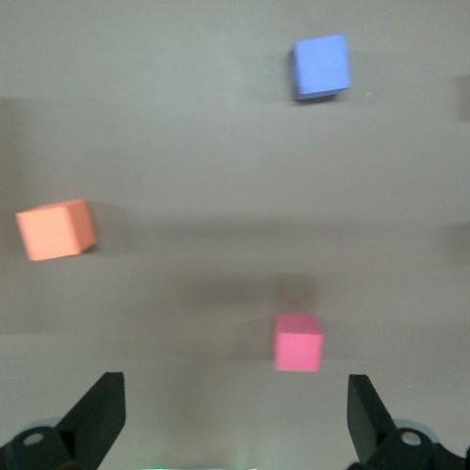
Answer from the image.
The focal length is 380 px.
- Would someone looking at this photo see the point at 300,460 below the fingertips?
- yes
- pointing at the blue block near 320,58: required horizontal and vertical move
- right 77 mm, then up 245 mm
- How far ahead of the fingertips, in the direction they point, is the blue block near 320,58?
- approximately 291 mm
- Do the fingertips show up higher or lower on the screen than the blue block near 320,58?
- lower
